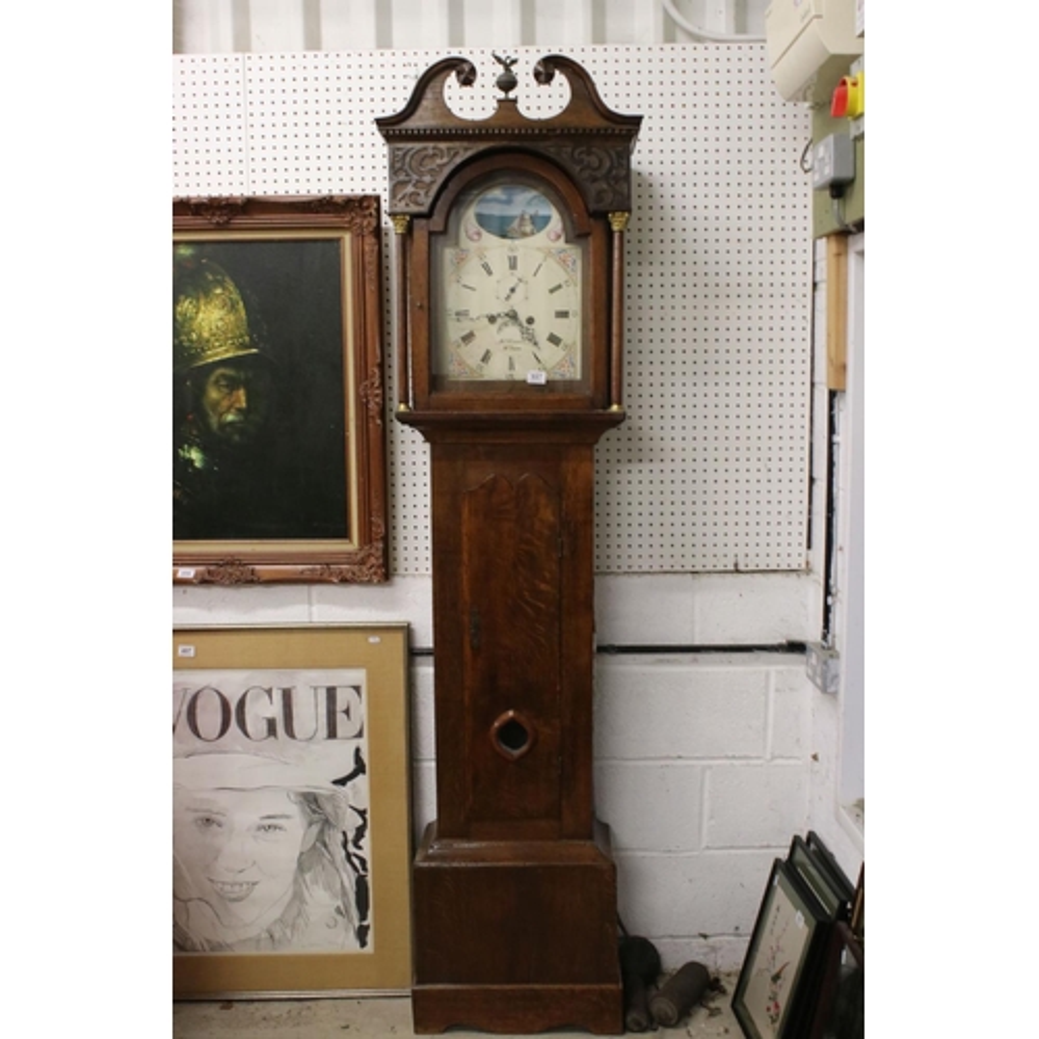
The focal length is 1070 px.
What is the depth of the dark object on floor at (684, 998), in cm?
223.6
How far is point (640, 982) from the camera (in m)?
2.268
